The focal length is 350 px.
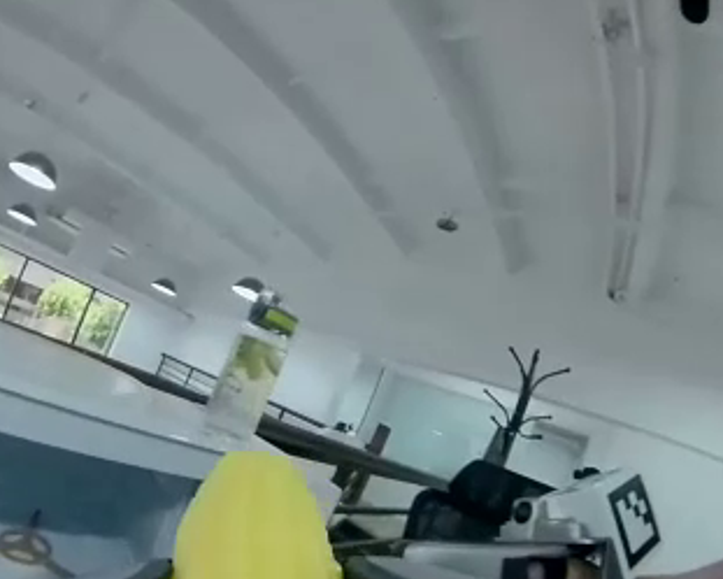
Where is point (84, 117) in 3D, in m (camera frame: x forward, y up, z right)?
(3.360, 2.296, -3.023)

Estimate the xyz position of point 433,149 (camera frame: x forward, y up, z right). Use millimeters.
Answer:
(3392, 1276, 679)

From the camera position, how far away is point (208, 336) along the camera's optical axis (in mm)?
5361

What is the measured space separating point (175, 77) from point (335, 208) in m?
2.313

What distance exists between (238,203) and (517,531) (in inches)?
199.83

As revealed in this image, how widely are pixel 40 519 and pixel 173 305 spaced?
586.8 centimetres

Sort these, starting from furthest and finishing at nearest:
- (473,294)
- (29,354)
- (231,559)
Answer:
(473,294)
(29,354)
(231,559)

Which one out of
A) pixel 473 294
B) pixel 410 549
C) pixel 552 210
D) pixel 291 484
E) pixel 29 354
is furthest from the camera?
pixel 473 294

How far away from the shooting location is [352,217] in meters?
4.643

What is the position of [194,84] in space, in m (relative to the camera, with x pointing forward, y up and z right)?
(3.196, 2.132, -1.491)

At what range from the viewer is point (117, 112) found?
335.1 cm

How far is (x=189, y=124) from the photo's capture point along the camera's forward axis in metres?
3.636

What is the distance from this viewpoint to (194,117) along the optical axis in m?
3.608

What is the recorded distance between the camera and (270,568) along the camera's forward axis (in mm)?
79

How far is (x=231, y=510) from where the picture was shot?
92 mm

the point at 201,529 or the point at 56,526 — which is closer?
the point at 201,529

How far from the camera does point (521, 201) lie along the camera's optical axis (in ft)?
11.541

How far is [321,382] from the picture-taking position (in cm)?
505.6

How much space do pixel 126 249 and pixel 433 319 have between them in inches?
196.18

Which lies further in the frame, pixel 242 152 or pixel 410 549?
pixel 242 152

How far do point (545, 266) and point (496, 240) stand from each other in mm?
661

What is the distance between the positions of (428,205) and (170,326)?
14.114ft

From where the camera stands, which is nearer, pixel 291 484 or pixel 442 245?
pixel 291 484
